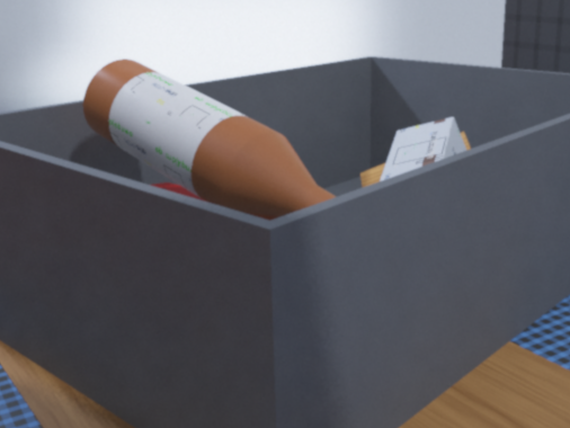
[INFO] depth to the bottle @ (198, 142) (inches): 23
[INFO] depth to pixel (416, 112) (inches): 39
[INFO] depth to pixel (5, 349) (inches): 24
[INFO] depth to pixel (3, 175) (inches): 22
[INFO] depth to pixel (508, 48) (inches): 55
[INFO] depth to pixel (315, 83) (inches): 37
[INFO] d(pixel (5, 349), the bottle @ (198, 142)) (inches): 9
